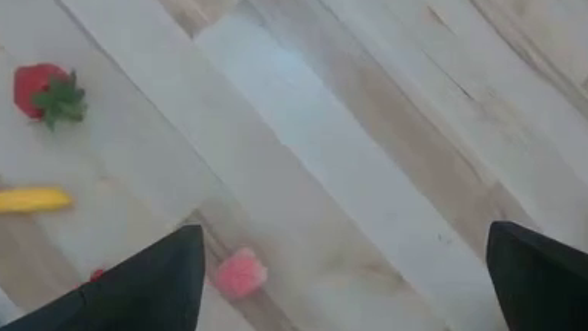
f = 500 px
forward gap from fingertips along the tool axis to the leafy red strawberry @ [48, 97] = 167 mm.
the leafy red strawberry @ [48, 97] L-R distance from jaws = 148 mm left.
